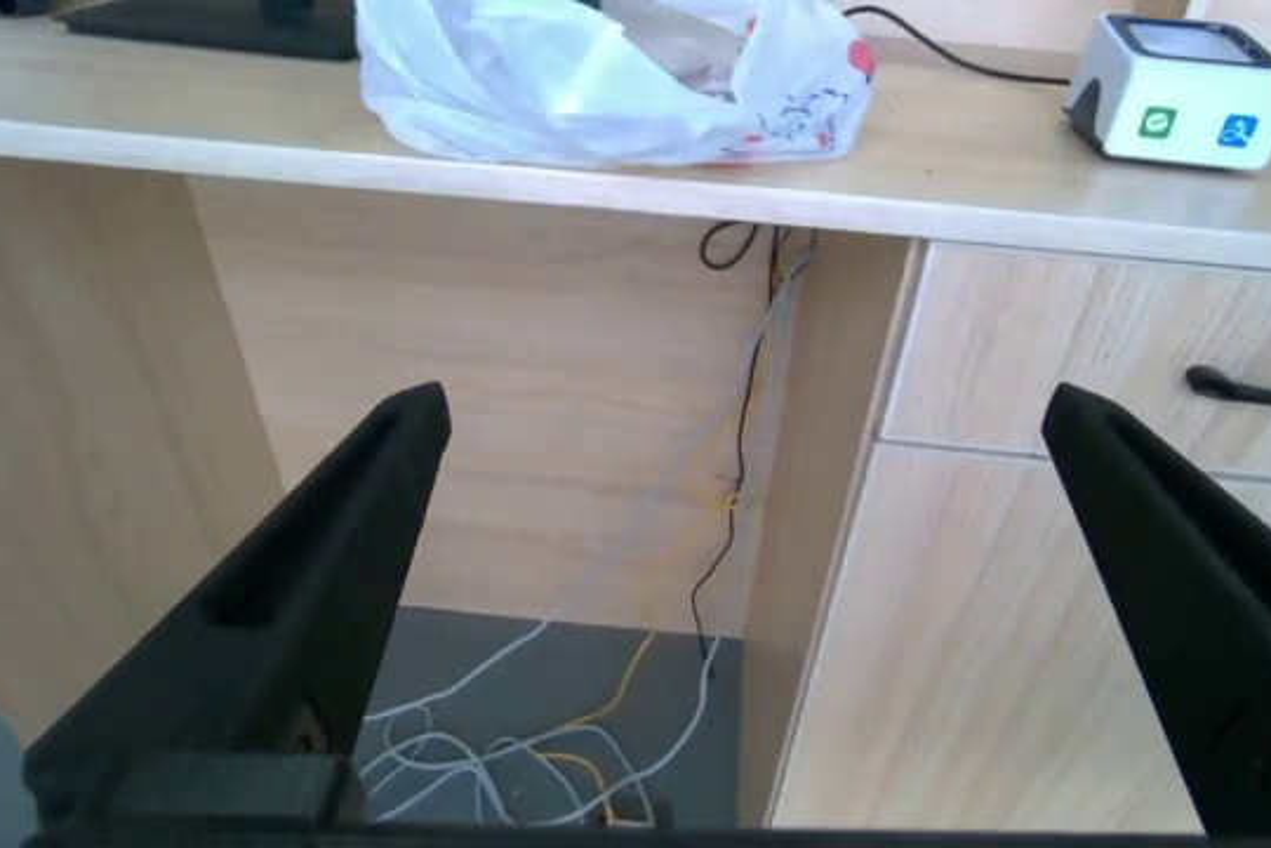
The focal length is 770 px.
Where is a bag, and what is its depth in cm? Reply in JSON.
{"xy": [688, 102], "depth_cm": 31.2}
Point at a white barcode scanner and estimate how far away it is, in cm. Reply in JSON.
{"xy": [1180, 93], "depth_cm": 42.5}
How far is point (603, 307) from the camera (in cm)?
94.6
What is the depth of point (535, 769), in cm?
110.1
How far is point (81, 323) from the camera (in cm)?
77.9
